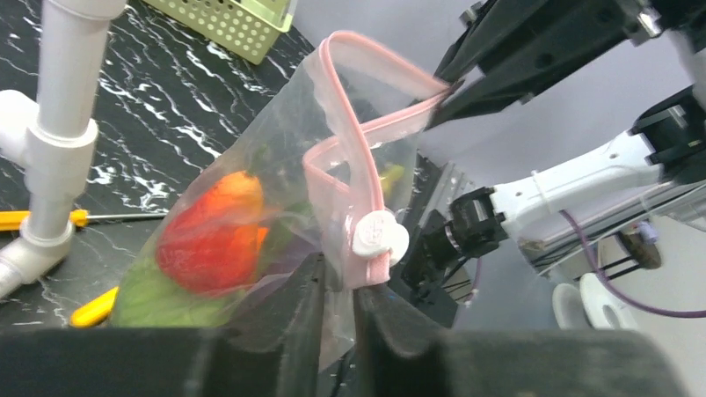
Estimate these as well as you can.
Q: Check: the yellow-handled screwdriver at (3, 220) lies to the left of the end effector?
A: yes
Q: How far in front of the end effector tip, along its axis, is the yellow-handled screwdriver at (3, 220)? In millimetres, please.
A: approx. 115 mm
